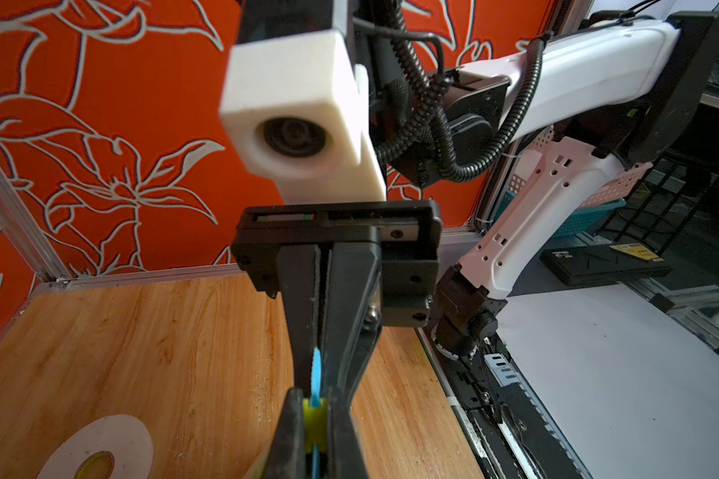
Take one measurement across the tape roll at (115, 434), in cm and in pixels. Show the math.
True size ≈ 12.8 cm
Edge pixels: (48, 459), (152, 459)
Apparent size = 152 - 48 = 104 px
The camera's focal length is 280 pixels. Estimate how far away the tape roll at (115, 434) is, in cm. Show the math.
Depth = focal length × true size / apparent size = 280 × 12.8 / 104 = 34.5 cm
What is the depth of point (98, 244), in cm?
61.4
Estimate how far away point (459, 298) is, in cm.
41.0
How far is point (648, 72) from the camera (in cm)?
25.2
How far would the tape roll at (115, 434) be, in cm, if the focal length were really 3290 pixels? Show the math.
Depth = focal length × true size / apparent size = 3290 × 12.8 / 104 = 404.9 cm
